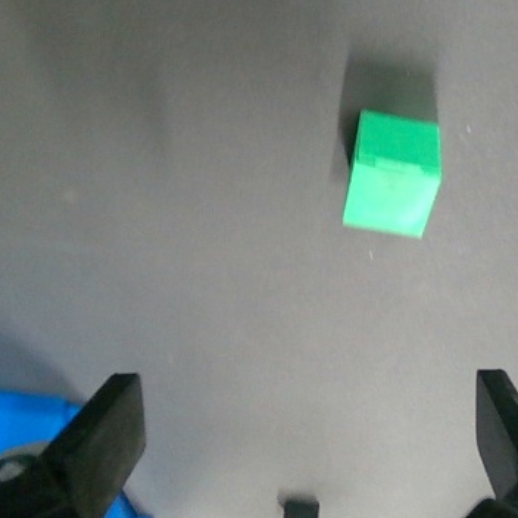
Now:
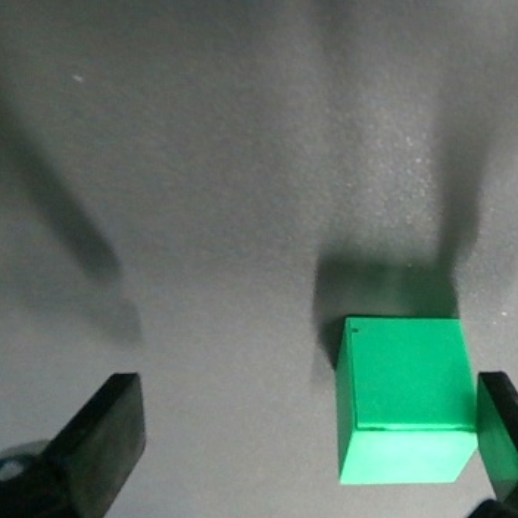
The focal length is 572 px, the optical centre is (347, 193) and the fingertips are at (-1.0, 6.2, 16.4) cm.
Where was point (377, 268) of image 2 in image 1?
[386, 72]
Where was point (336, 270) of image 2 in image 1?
[358, 69]
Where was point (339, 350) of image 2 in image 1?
[354, 139]
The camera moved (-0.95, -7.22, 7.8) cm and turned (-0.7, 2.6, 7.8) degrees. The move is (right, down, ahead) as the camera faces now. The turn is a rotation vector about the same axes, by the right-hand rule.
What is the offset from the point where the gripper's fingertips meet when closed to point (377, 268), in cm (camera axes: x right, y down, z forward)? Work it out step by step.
Same point in image 1: (386, 72)
Lens distortion: small
Without the rotation = (386, 72) rotated by (0.7, -2.6, -7.8) degrees = (343, 62)
Parallax in y = 62 - 268 = -206 px
Pixels from centre = 62 - 193 = -131 px
Depth = (focal length · move down - pixels from centre · move ahead) / parallax = (572 · (-7.22) - (-131) · 7.8) / (-206) = (-4129.84 - (-1021.8)) / (-206) = -3108.04 / (-206) = 15.1 cm
Right of the camera = (x - centre x) · depth / focal length = (377 - 347) · 15.1 / 572 = 0.8 cm
Down from the camera = (y - centre y) · depth / focal length = (268 - 193) · 15.1 / 572 = 2.0 cm
From the fingertips = (right, down, depth) - fingertips = (0.8, 2.0, 15.1) - (-1.0, 6.2, 16.4) = (1.8, -4.2, -1.3) cm
Between the fingers? no
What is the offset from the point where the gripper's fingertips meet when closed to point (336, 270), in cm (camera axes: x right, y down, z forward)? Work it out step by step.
Same point in image 1: (358, 69)
Lens distortion: small
Without the rotation = (358, 69) rotated by (0.7, -2.6, -7.8) degrees = (315, 63)
Parallax in y = 63 - 270 = -207 px
Pixels from centre = 63 - 193 = -130 px
Depth = (focal length · move down - pixels from centre · move ahead) / parallax = (572 · (-7.22) - (-130) · 7.8) / (-207) = (-4129.84 - (-1014)) / (-207) = -3115.84 / (-207) = 15.1 cm
Right of the camera = (x - centre x) · depth / focal length = (336 - 347) · 15.1 / 572 = -0.3 cm
Down from the camera = (y - centre y) · depth / focal length = (270 - 193) · 15.1 / 572 = 2.0 cm
From the fingertips = (right, down, depth) - fingertips = (-0.3, 2.0, 15.1) - (-1.0, 6.2, 16.4) = (0.7, -4.2, -1.3) cm
Between the fingers? no
